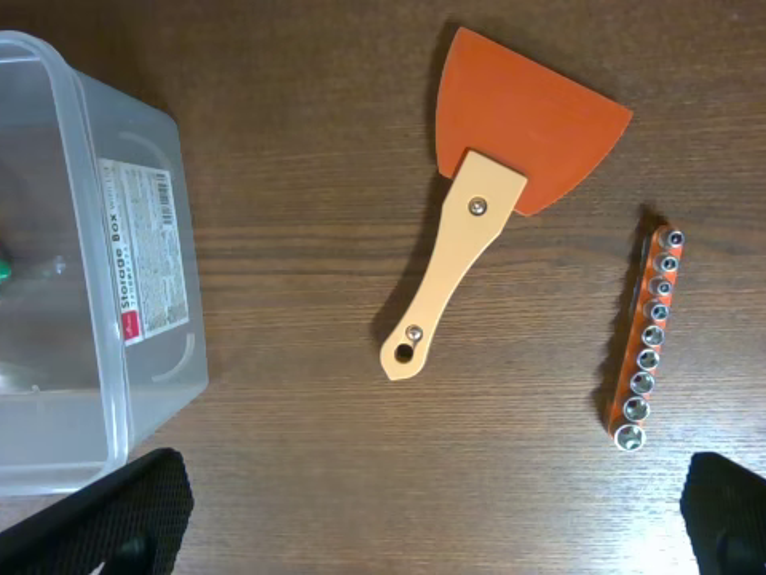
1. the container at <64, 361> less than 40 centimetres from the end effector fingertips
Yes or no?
yes
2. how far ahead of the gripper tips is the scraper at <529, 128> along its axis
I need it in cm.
roughly 20.5 centimetres
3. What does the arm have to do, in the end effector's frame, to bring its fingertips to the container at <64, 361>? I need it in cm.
left 22.9 centimetres; down 10.4 centimetres; forward 19.7 centimetres
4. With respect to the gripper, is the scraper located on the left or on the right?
right
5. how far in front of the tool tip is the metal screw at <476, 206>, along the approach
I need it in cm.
roughly 19.5 centimetres
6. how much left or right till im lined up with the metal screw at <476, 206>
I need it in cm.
right 2.3 centimetres
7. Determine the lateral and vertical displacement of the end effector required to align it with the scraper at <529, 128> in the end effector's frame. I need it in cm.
right 4.9 centimetres; up 3.4 centimetres
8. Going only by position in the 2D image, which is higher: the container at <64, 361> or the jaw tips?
the container at <64, 361>
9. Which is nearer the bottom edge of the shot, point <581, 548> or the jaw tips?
point <581, 548>
